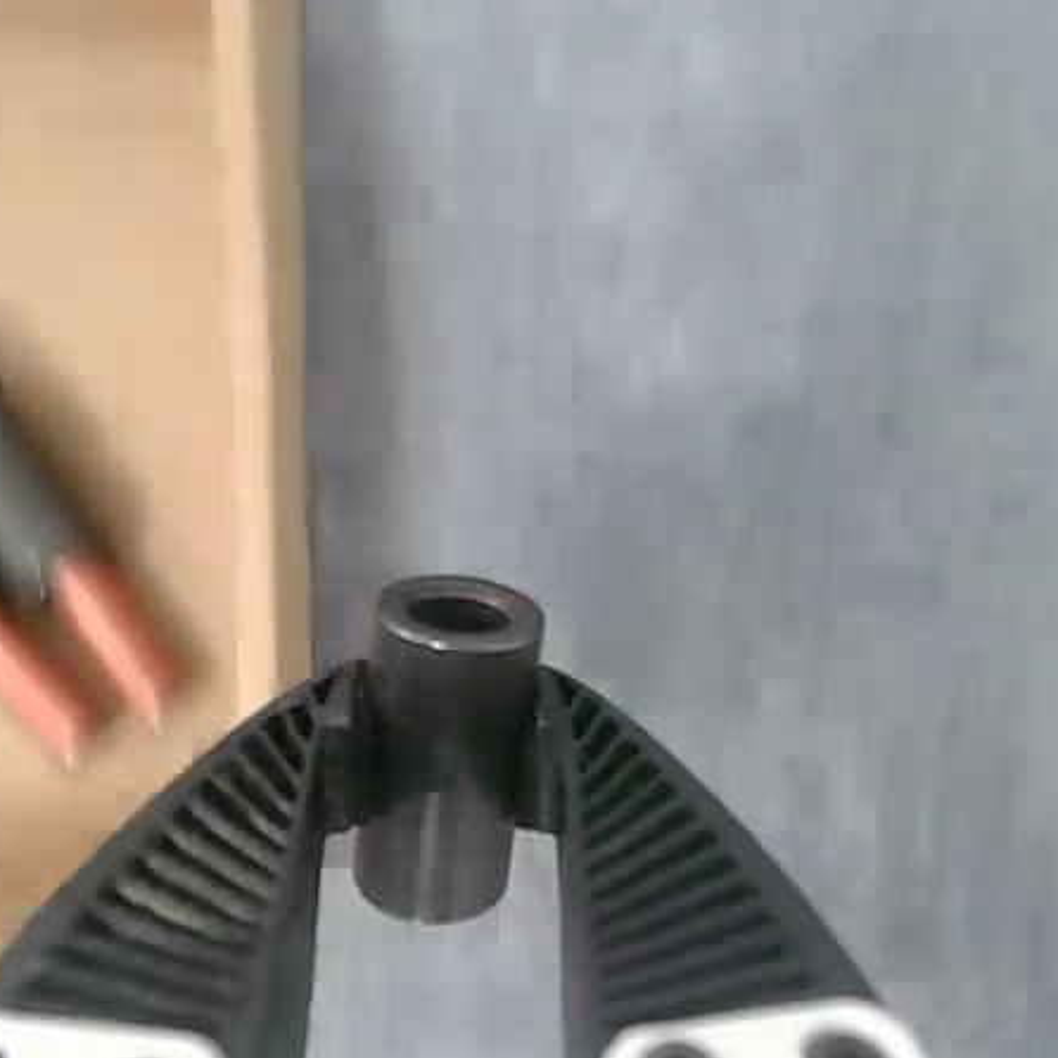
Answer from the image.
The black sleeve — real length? 4.0 cm.
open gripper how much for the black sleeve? 1.8 cm.
